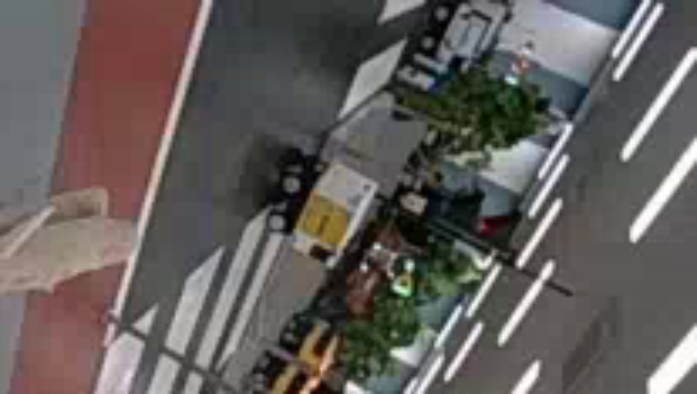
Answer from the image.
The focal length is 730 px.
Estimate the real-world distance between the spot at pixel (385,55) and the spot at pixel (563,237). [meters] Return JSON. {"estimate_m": 3.42}
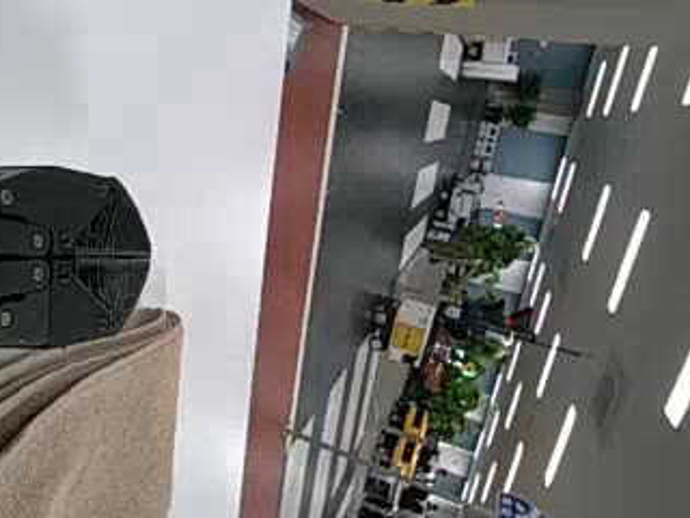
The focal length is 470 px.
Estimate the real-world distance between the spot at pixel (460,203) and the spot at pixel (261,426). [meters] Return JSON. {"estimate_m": 7.20}
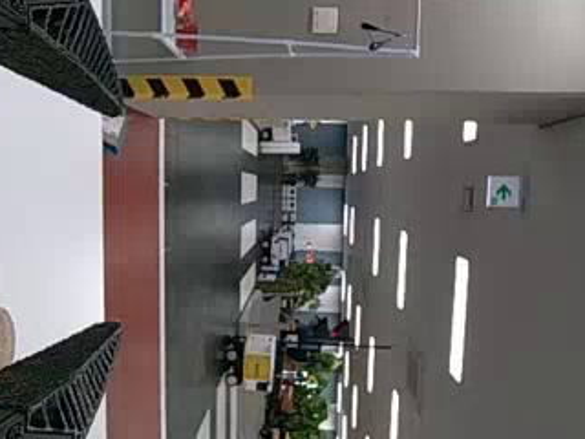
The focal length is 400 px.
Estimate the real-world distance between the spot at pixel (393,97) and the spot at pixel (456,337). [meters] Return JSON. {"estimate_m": 3.00}
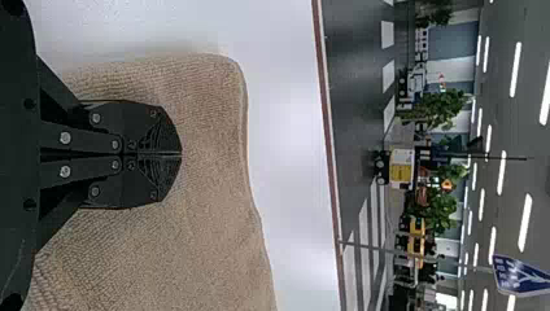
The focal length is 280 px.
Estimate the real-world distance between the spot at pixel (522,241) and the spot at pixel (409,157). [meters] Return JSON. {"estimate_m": 3.10}
